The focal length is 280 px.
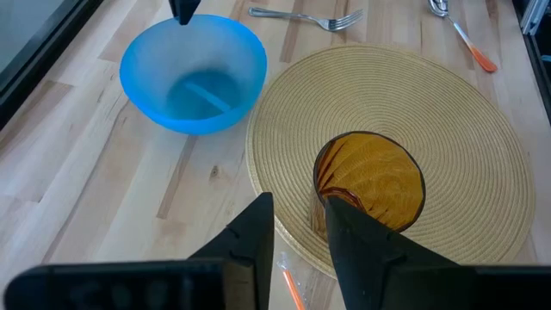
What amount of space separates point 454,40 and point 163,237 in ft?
2.083

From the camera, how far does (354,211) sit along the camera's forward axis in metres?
0.088

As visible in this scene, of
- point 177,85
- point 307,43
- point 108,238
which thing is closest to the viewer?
point 108,238

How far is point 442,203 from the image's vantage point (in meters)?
0.357

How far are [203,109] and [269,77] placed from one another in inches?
5.21

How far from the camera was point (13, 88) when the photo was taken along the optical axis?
40.2 cm

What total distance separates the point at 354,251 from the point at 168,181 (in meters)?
0.334

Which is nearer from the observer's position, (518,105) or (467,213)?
(467,213)

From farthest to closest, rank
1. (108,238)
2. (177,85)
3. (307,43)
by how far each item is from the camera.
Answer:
(307,43) → (177,85) → (108,238)

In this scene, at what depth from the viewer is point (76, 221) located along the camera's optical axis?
33.1 centimetres

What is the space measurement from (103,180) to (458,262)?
0.448 metres

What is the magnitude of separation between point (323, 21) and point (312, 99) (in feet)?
0.651

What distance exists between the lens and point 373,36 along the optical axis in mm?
541

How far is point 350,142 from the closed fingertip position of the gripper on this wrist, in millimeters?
180

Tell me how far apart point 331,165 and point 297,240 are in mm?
107

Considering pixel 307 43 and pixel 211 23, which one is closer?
pixel 211 23

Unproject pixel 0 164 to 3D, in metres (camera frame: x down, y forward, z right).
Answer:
(0.009, 0.357, -0.359)

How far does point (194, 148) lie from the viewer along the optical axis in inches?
15.46

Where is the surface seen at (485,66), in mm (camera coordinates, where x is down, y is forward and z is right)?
(-168, 511, 385)

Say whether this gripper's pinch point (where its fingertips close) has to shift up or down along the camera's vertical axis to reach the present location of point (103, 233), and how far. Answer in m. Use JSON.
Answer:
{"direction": "down", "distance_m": 0.072}

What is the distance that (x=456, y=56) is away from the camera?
1.746 feet

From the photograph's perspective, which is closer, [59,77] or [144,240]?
[144,240]

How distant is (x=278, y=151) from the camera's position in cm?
40.2

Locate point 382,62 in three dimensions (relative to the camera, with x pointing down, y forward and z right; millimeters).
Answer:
(-169, 493, 186)

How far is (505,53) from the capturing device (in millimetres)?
547

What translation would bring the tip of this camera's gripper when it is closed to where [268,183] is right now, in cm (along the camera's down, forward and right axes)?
(1.6, 26.5, -2.3)

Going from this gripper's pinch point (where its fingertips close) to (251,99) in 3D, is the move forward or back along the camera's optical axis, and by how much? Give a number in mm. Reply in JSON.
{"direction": "forward", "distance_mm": 246}
